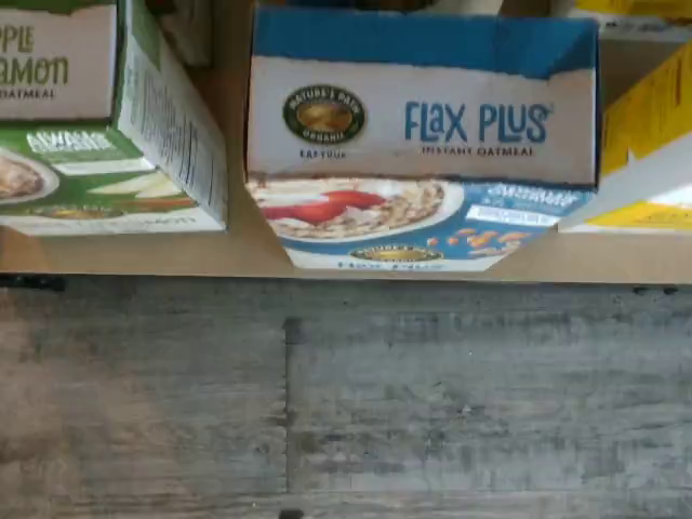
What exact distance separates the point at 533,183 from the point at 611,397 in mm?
324

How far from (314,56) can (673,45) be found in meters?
0.31

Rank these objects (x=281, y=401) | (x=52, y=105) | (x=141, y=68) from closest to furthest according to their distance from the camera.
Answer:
(x=52, y=105) < (x=141, y=68) < (x=281, y=401)

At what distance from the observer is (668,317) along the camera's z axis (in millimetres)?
499

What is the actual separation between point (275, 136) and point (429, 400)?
31.6cm

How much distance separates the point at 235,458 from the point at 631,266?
315 millimetres

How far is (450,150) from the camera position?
0.761 feet

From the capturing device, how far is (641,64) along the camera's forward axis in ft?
1.42

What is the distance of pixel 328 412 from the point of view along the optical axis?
0.50 meters

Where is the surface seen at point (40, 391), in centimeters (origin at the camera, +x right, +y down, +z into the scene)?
(-24.0, 9.2, 50.1)

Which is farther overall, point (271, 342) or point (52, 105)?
point (271, 342)

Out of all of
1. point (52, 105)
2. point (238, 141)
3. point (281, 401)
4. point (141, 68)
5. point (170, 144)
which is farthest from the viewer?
point (281, 401)

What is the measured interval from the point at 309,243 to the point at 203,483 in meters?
0.26

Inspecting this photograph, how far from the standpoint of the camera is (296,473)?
493 mm

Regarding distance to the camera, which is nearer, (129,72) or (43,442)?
(129,72)

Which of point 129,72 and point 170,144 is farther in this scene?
point 170,144

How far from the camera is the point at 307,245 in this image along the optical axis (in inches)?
12.89

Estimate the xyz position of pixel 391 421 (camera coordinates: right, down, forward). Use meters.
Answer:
(0.028, 0.114, 0.495)

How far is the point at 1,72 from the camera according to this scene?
23.0 centimetres

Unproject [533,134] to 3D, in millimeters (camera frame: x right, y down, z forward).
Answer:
(63, -48, 231)

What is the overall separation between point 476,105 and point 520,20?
1.33 inches

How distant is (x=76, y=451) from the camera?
0.50 metres

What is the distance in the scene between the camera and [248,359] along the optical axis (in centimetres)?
50.0
